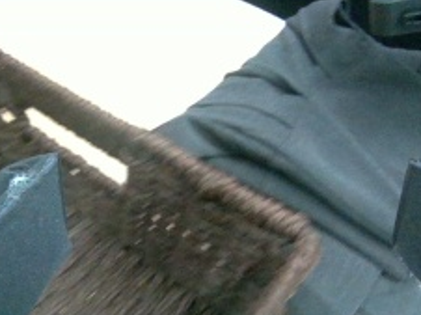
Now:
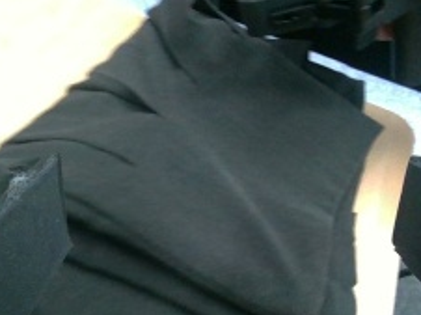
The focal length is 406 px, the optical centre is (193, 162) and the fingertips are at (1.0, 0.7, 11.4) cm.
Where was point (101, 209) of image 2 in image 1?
[278, 149]
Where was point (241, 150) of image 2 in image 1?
[366, 130]
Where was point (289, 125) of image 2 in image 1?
[405, 116]
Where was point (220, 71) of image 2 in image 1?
[350, 70]
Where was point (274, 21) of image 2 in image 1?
[406, 21]
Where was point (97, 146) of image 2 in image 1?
[265, 112]
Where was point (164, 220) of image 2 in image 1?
[320, 166]
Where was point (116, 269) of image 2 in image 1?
[283, 196]
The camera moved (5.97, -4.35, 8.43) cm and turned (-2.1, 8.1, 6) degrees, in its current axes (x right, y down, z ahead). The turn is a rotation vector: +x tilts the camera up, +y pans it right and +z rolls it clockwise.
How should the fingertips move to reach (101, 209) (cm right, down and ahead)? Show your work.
In image 1: (278, 149)
Lens distortion: small
Without the rotation = (278, 149) rotated by (2.1, -8.1, -6) degrees = (217, 129)
Disparity in x = 217 − 101 = 116 px
Pixels from centre = 217 − 193 = 24 px
Depth = (focal length × move right − pixels from centre × move ahead) / disparity = (406 × 5.97 − 24 × 8.43) / 116 = (2423.82 − 202.32) / 116 = 2221.5 / 116 = 19.2 cm
Right of the camera = (x − centre x) × depth / focal length = (101 − 193) × 19.2 / 406 = -4.4 cm
Down from the camera = (y − centre y) × depth / focal length = (209 − 162) × 19.2 / 406 = 2.2 cm
Offset = (right, down, depth) − fingertips = (-4.4, 2.2, 19.2) − (1.0, 0.7, 11.4) = (-5.4, 1.5, 7.8) cm
Between the fingers? no
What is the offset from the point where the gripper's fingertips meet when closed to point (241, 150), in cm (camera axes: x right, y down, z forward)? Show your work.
In image 1: (366, 130)
Lens distortion: small
Without the rotation = (366, 130) rotated by (2.1, -8.1, -6) degrees = (298, 103)
Disparity in x = 298 − 241 = 57 px
Pixels from centre = 298 − 193 = 105 px
Depth = (focal length × move right − pixels from centre × move ahead) / disparity = (406 × 5.97 − 105 × 8.43) / 57 = (2423.82 − 885.15) / 57 = 1538.67 / 57 = 27.0 cm
Right of the camera = (x − centre x) × depth / focal length = (241 − 193) × 27.0 / 406 = 3.2 cm
Down from the camera = (y − centre y) × depth / focal length = (150 − 162) × 27.0 / 406 = -0.8 cm
Offset = (right, down, depth) − fingertips = (3.2, -0.8, 27.0) − (1.0, 0.7, 11.4) = (2.2, -1.5, 15.6) cm
Between the fingers? no
